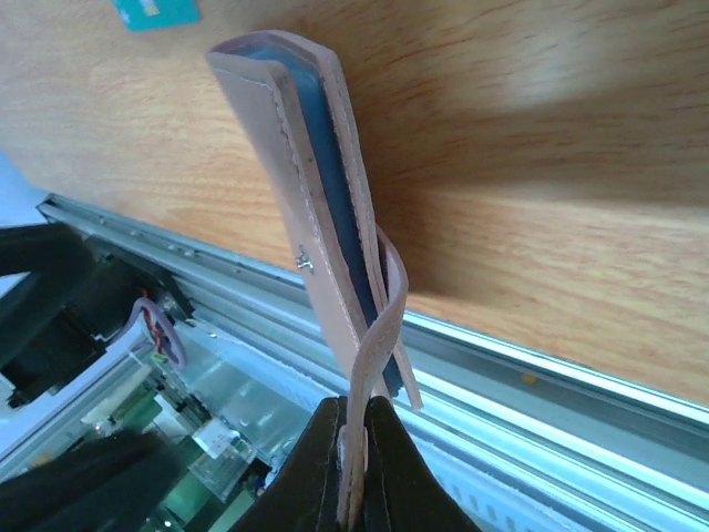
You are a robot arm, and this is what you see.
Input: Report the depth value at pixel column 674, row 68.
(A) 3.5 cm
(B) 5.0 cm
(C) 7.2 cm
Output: C
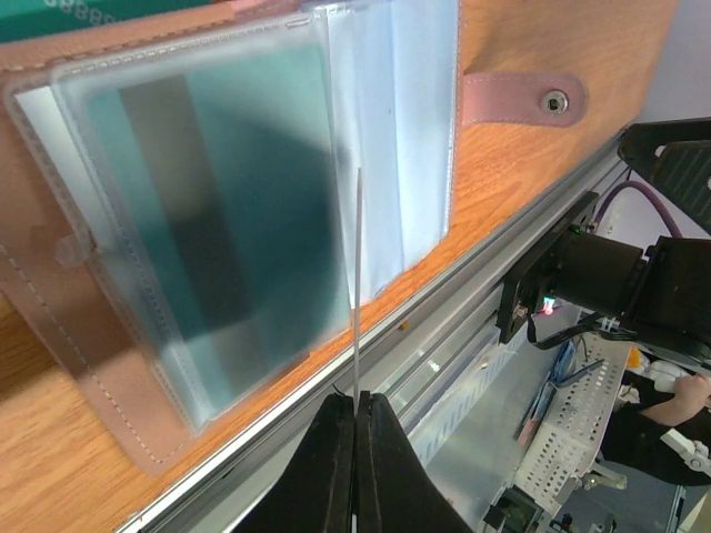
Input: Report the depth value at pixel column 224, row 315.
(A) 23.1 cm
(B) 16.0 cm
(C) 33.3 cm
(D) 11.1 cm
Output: D
